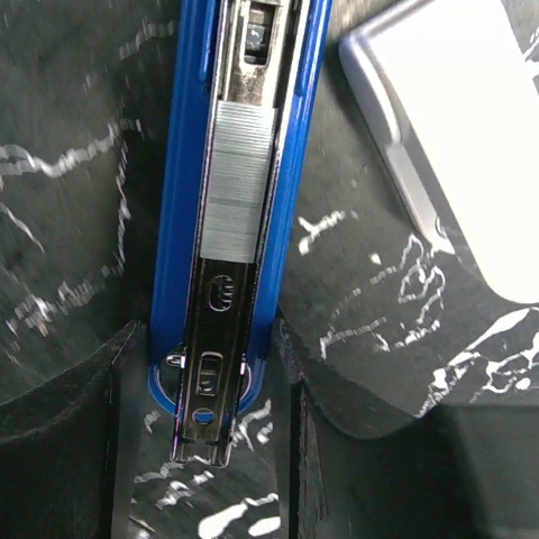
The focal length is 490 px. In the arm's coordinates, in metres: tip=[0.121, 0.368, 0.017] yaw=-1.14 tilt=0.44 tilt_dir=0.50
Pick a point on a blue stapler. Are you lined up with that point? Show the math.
Blue stapler: pixel (252, 42)
Where the gripper would land: (208, 332)
Gap right in the image ≈ 0.012 m
Gap up in the image ≈ 0.080 m
Image right, in the arm's axes = (cos(yaw), sin(yaw)) = (cos(-1.14), sin(-1.14)) = (0.418, -0.909)
Image up, in the arm's axes = (-sin(yaw), cos(yaw)) = (0.909, 0.418)
Move = gap right × image right + gap up × image up = 0.012 × (0.418, -0.909) + 0.080 × (0.909, 0.418) = (0.078, 0.023) m
Goal = tip + move = (0.121, 0.368) + (0.078, 0.023) = (0.199, 0.391) m
Distance to move = √(0.078² + 0.023²) = 0.081 m
Lined up (within 0.02 m)? 0.081 ≥ 0.02, so no
